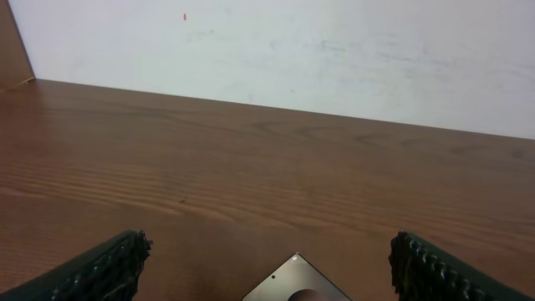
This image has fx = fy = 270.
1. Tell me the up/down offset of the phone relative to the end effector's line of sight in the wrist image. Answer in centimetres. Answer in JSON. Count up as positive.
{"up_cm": -15}
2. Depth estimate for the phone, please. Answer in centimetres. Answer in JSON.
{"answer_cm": 25}
